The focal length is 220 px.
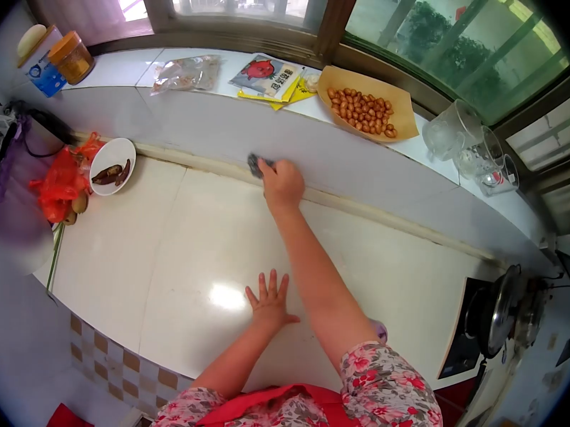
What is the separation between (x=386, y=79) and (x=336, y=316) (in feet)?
1.373

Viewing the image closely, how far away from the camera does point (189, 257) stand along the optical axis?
1.752 ft

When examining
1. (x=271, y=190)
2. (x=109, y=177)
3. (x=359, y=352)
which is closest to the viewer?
(x=359, y=352)

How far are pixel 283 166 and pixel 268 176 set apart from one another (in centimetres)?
3.8

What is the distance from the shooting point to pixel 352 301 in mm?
337

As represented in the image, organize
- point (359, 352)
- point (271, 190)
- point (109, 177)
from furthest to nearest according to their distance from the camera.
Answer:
point (109, 177), point (271, 190), point (359, 352)

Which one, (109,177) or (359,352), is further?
(109,177)

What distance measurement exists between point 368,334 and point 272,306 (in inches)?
10.61

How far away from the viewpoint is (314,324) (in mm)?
321

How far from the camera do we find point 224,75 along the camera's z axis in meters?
0.279

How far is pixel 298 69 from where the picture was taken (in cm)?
28.2

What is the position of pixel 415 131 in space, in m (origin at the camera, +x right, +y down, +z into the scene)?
(0.201, -0.126, 0.278)

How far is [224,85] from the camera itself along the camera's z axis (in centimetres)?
27.8

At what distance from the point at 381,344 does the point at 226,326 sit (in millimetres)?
389

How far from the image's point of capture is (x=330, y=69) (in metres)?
0.263

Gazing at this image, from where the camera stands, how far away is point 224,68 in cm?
27.9

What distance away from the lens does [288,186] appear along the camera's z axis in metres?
0.430

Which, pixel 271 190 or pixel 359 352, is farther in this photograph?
pixel 271 190

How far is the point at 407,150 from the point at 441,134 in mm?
73

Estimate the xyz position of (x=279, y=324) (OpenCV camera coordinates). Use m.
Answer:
(-0.011, 0.256, 0.459)

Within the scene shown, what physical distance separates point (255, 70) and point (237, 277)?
48.7 cm

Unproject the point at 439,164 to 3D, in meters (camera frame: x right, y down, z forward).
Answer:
(0.272, -0.086, 0.309)
